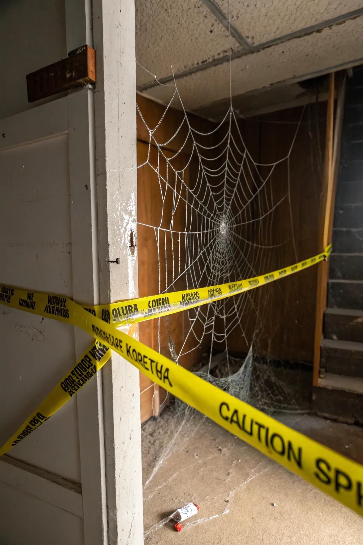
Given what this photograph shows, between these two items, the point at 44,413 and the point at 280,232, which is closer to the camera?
the point at 44,413

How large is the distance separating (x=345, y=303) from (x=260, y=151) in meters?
1.67

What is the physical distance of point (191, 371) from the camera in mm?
3096

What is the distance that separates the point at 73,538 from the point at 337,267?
2.67 meters

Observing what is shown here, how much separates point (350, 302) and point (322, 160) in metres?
1.32

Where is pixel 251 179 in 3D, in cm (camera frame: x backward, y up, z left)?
(-341, 93, -70)

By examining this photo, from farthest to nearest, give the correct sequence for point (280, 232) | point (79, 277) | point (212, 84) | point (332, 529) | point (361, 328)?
point (280, 232)
point (361, 328)
point (212, 84)
point (332, 529)
point (79, 277)

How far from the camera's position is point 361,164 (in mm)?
2957

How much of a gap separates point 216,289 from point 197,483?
1.24 metres

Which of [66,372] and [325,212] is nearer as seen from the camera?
[66,372]

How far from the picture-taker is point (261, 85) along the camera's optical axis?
240cm

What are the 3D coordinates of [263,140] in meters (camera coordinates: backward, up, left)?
(-3.36, 1.31, -0.82)

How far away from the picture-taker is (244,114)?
3.32 metres

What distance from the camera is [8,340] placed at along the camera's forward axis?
50.4 inches

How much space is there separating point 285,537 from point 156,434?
1.07m

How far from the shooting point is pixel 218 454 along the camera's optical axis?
2.23 meters

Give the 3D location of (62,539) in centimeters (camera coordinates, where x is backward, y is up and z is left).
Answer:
(-117, -92, 41)

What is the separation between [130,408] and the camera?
3.62ft

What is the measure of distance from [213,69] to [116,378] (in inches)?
74.3

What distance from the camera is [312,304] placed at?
130 inches

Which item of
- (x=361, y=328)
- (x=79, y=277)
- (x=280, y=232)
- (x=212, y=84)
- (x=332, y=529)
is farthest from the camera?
(x=280, y=232)

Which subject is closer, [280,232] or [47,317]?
[47,317]

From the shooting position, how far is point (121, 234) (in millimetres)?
1030
